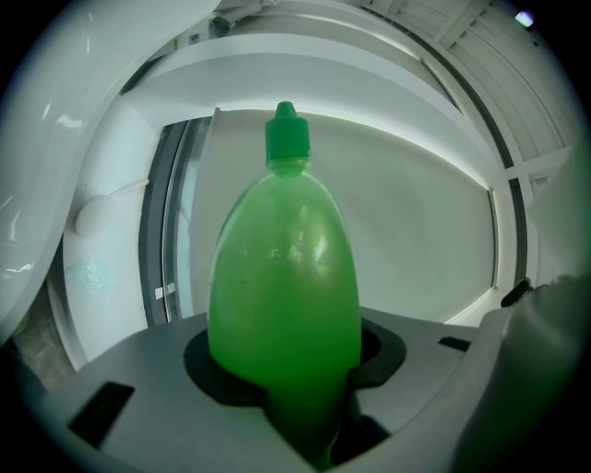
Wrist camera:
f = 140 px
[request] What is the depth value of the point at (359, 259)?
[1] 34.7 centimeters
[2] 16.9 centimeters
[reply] 1
